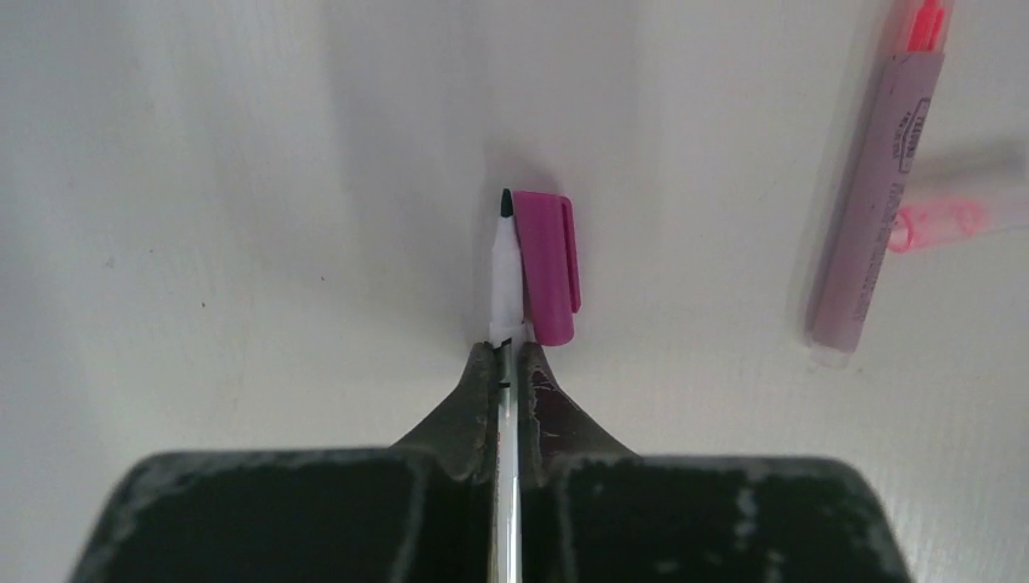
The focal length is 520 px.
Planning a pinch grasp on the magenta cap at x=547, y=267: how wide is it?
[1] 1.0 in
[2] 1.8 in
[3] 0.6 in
[3] 0.6 in

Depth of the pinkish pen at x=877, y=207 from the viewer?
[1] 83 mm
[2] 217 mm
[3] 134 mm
[3] 134 mm

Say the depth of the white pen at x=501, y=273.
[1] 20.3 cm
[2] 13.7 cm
[2] 13.7 cm

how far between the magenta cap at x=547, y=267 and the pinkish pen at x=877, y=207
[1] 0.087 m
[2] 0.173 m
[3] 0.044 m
[1] 0.087 m

